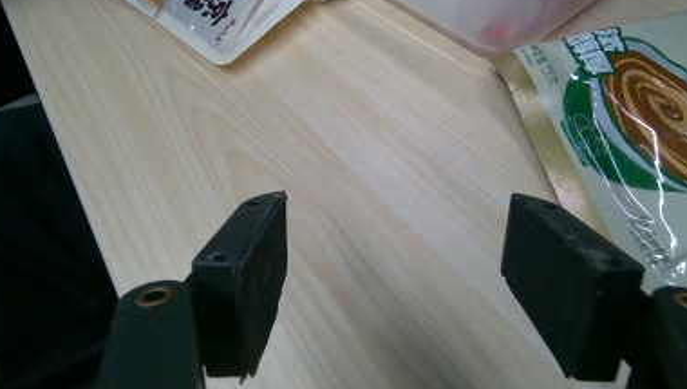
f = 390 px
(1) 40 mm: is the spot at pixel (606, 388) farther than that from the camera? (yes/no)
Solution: yes
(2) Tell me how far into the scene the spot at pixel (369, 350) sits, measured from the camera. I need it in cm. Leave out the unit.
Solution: 13.1
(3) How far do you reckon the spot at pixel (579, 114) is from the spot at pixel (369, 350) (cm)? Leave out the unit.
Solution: 11.9
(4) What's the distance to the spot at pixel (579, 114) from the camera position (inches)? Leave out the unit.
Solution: 5.9
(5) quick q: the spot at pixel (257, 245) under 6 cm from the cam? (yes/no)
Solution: no
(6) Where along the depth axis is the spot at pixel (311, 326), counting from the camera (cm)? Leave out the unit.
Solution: 13.9
